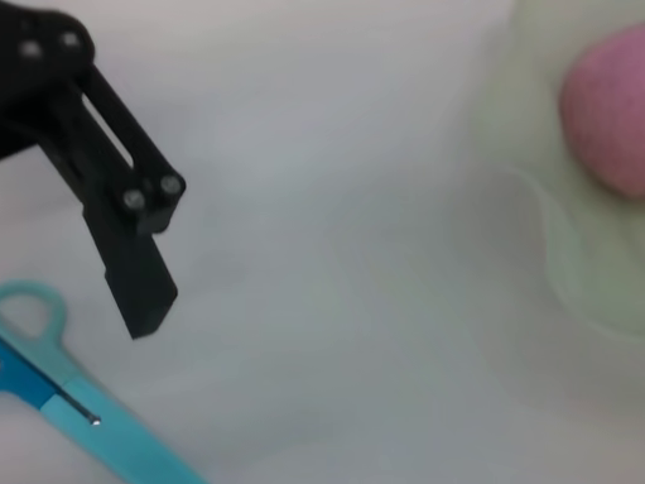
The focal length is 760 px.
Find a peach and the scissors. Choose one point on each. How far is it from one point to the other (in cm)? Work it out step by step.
Peach: pixel (641, 116), depth ~ 26.4 cm
Scissors: pixel (61, 408), depth ~ 26.0 cm
Offset across the image ~ 22.1 cm
Depth offset = 26.4 - 26.0 = 0.4 cm
Straight-line distance = sqrt(offset across the image**2 + depth offset**2) = sqrt(22.1**2 + 0.4**2) = 22.1 cm
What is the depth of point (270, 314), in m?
0.283
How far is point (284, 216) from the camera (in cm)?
30.7
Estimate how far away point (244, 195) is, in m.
0.314
